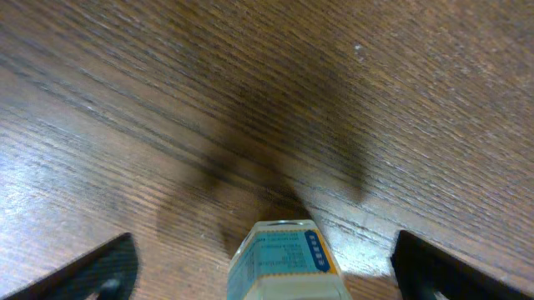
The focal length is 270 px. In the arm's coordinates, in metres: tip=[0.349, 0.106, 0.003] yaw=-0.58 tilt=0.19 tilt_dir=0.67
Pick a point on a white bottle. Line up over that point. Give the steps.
White bottle: at (284, 267)
Spot straight below the gripper: (265, 246)
Error right in the image ≈ 0.005 m
Error up in the image ≈ 0.001 m
Image right, in the arm's axes = (cos(yaw), sin(yaw)) = (cos(-0.58), sin(-0.58)) = (0.836, -0.548)
Image up, in the arm's axes = (-sin(yaw), cos(yaw)) = (0.548, 0.836)
Move = error right * image right + error up * image up = 0.005 * (0.836, -0.548) + 0.001 * (0.548, 0.836) = (0.005, -0.002) m
Target = tip + move = (0.349, 0.106) + (0.005, -0.002) = (0.354, 0.104) m
Length of the move = sqrt(0.005^2 + (-0.002)^2) = 0.005 m
Already lined up (within 0.02 m)? 0.005 < 0.02, so yes
